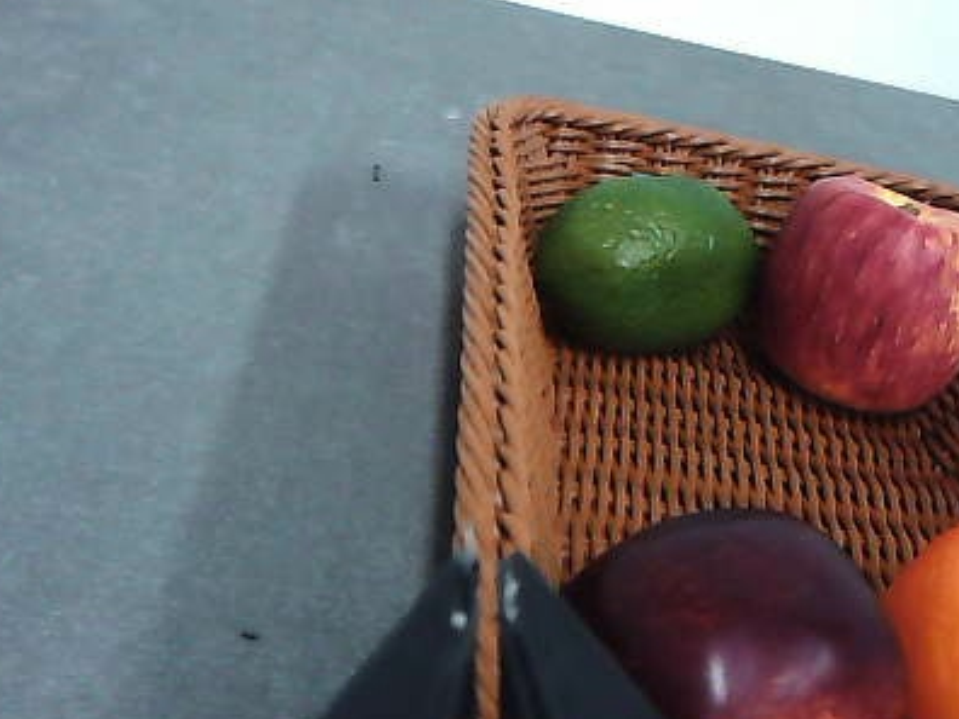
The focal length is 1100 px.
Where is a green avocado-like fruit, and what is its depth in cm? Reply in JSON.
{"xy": [642, 262], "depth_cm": 33.5}
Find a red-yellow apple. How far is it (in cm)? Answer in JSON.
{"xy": [882, 294], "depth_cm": 33.2}
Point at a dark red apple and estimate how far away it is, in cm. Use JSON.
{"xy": [747, 657], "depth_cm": 19.2}
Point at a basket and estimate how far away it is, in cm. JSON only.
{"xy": [502, 403], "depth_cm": 24.4}
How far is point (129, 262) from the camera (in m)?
0.370
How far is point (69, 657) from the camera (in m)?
0.240
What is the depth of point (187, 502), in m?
0.286
